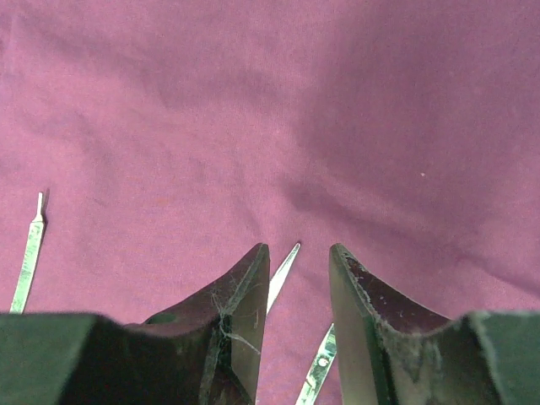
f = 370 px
(1) Let me know the depth of the cloth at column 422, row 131. Give it in inches. Round it.
Solution: 8
(2) Sighting down the gripper, is the cloth within 1.4 in of that line?
Solution: no
